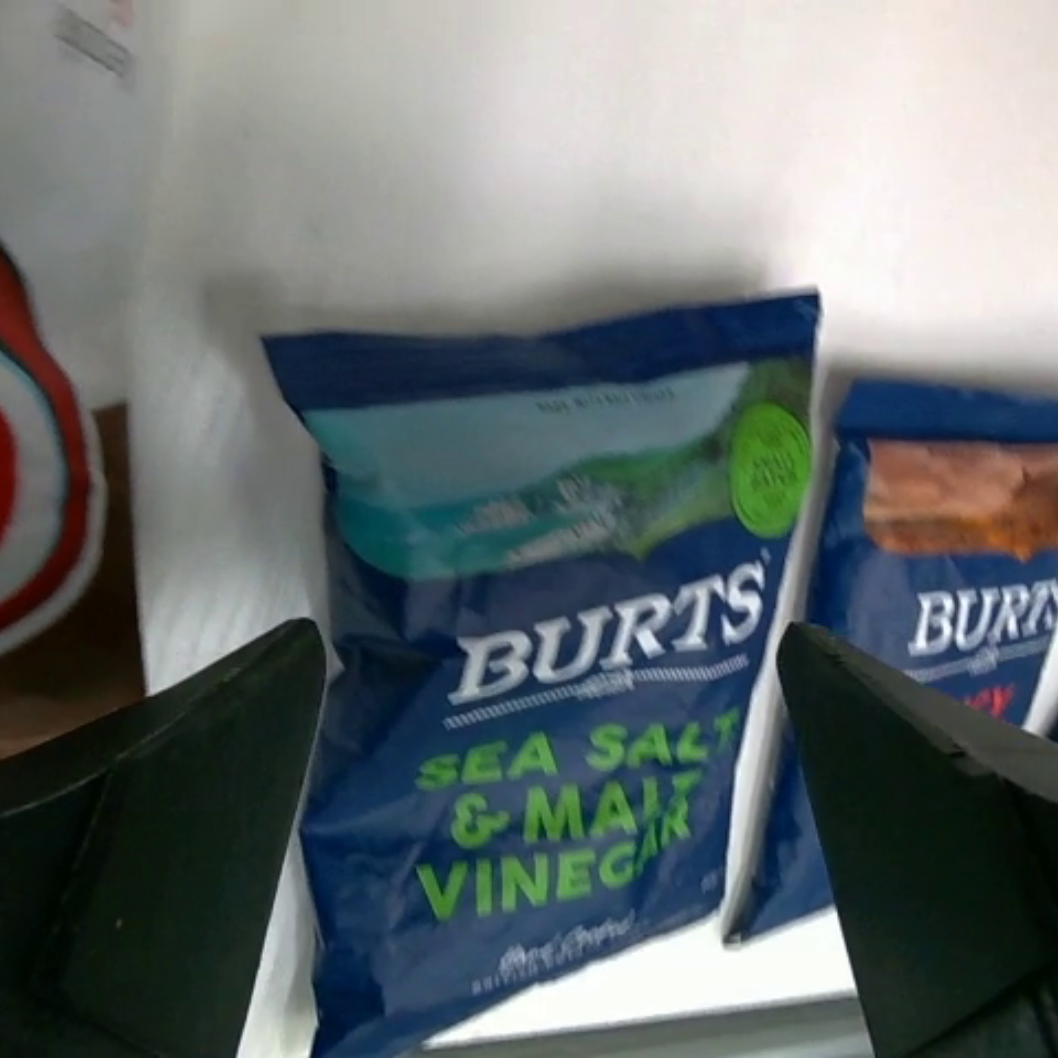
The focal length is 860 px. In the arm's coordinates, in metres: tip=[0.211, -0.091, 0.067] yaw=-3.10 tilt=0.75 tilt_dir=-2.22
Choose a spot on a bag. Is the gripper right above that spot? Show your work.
Bag: pixel (560, 512)
Going straight down, the gripper lands at: (501, 606)
Offset right in the image ≈ 0.013 m
Offset up in the image ≈ 0.017 m
Image right, in the arm's axes = (cos(yaw), sin(yaw)) = (cos(-3.10), sin(-3.10)) = (-0.999, -0.042)
Image up, in the arm's axes = (-sin(yaw), cos(yaw)) = (0.042, -0.999)
Move = offset right * image right + offset up * image up = 0.013 * (-0.999, -0.042) + 0.017 * (0.042, -0.999) = (-0.012, -0.018) m
New position = tip + move = (0.211, -0.091) + (-0.012, -0.018) = (0.199, -0.109) m
Distance to move = sqrt((-0.012)^2 + (-0.018)^2) = 0.022 m
Lined up (within 0.02 m)? 0.022 >= 0.02, so no
